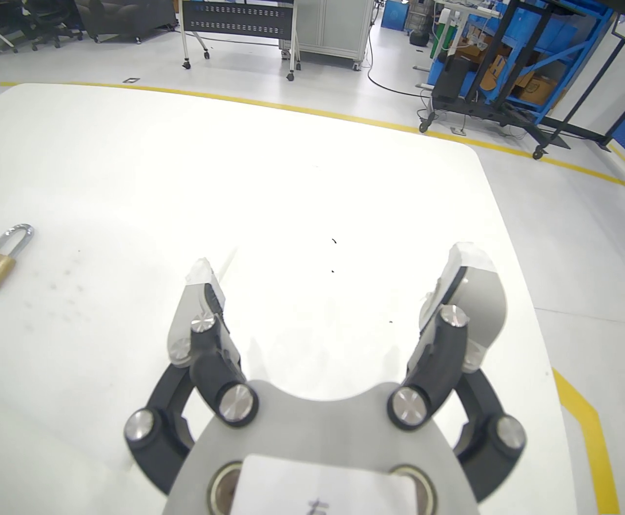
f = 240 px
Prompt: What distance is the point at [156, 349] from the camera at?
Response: 183 mm

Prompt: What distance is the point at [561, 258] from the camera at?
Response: 1178 mm

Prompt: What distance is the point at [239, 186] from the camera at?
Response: 300 mm

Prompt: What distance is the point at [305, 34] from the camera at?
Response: 2487 mm

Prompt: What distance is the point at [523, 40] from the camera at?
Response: 1756 mm

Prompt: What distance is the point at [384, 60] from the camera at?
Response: 3040 mm

